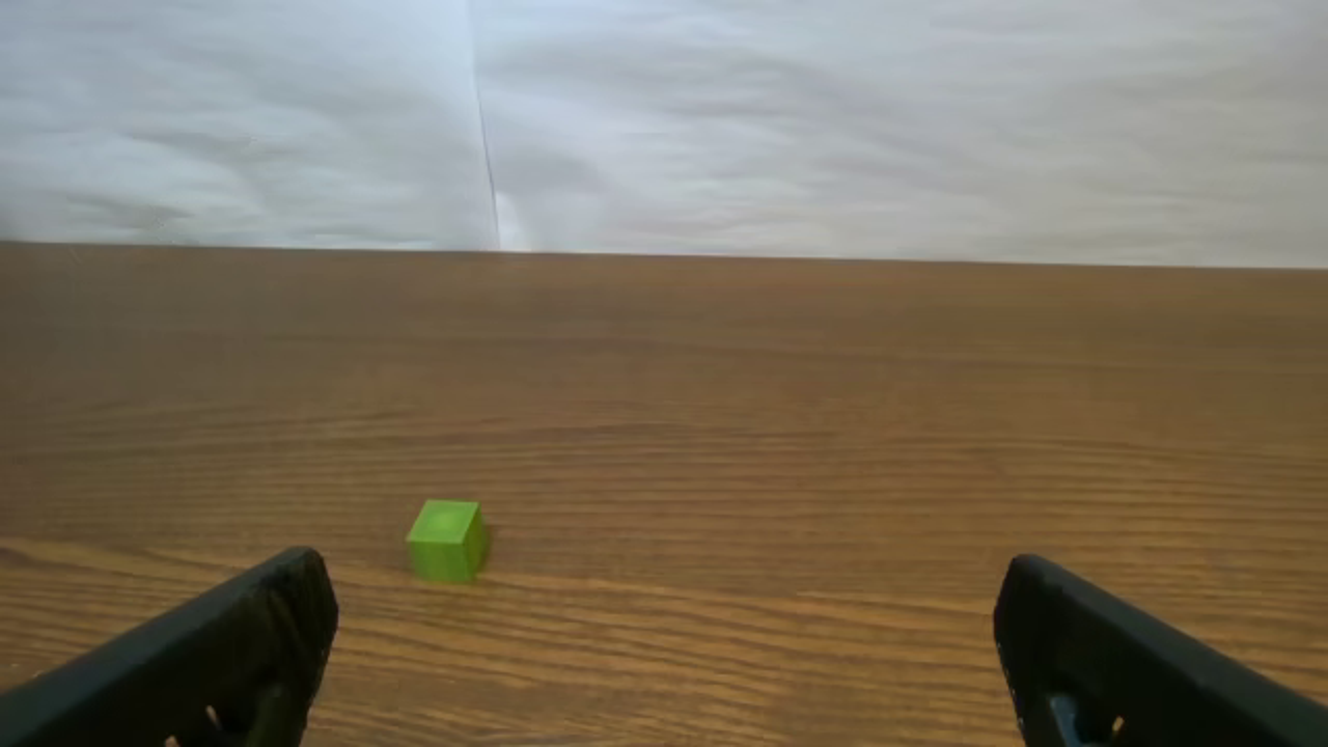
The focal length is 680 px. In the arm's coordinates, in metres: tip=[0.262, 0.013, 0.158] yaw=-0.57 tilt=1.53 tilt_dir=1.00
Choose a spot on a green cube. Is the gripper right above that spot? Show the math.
Green cube: pixel (449, 538)
Where the gripper would land: below the image
Error right in the image ≈ -0.101 m
Error up in the image ≈ 0.155 m
Image right, in the arm's axes = (cos(yaw), sin(yaw)) = (cos(-0.57), sin(-0.57)) = (0.842, -0.540)
Image up, in the arm's axes = (-sin(yaw), cos(yaw)) = (0.540, 0.842)
Move = error right × image right + error up × image up = -0.101 × (0.842, -0.540) + 0.155 × (0.540, 0.842) = (-0.001, 0.185) m
Target = tip + move = (0.262, 0.013) + (-0.001, 0.185) = (0.261, 0.198) m
Distance to move = √((-0.001)² + 0.185²) = 0.185 m
Lined up (within 0.02 m)? 0.185 ≥ 0.02, so no
